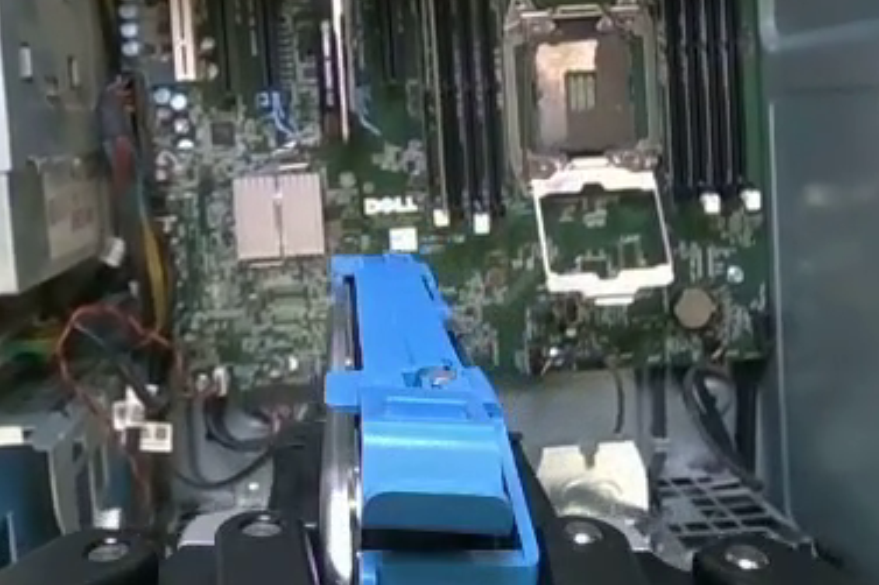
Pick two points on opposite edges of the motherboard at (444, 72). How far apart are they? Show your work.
True size ≈ 31.1 cm
Endpoints: (144, 95), (753, 50)
Size in pixels = √((753 - 144)² + (95 - 50)²) = 611 px
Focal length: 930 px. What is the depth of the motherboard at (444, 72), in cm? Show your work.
Distance from the camera = focal length × true size / size in pixels = 930 × 31.1 / 611 = 47.3 cm
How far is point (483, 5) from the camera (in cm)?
46.5
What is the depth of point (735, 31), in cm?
46.9
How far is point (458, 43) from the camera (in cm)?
46.7
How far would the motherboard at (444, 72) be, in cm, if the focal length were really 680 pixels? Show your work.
Distance from the camera = focal length × true size / size in pixels = 680 × 31.1 / 611 = 34.6 cm
